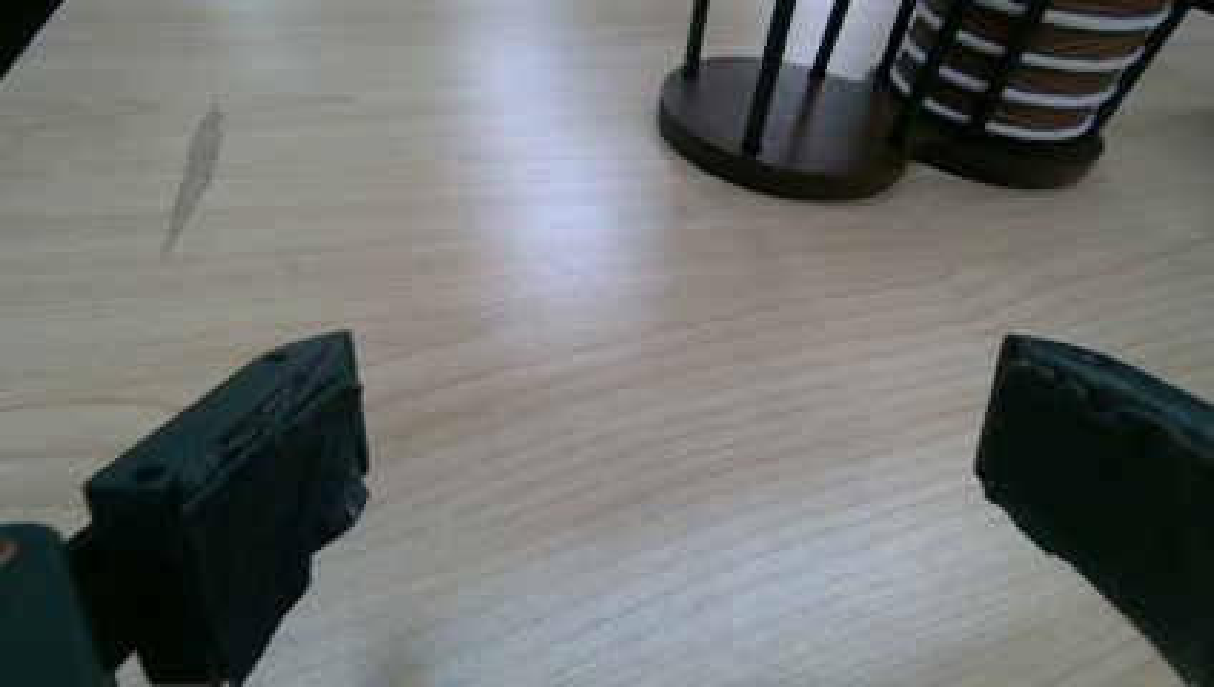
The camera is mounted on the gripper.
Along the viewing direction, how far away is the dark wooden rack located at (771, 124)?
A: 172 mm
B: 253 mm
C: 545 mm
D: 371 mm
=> B: 253 mm
